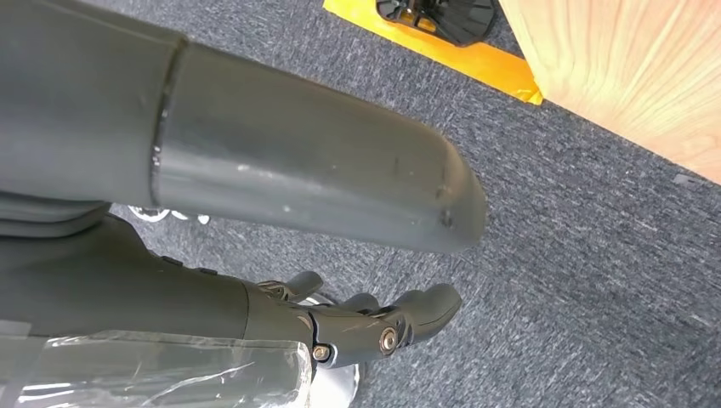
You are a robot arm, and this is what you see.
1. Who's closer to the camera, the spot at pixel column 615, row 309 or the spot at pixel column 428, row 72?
The spot at pixel column 615, row 309.
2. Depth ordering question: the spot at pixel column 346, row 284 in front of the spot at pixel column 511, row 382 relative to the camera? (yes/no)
No.
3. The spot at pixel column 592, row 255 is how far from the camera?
About 23.7 inches.
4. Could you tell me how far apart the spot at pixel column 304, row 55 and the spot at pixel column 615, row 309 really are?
About 31.2 inches.
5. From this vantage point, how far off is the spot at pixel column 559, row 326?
About 25.1 inches.
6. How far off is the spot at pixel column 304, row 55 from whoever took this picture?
About 33.2 inches.
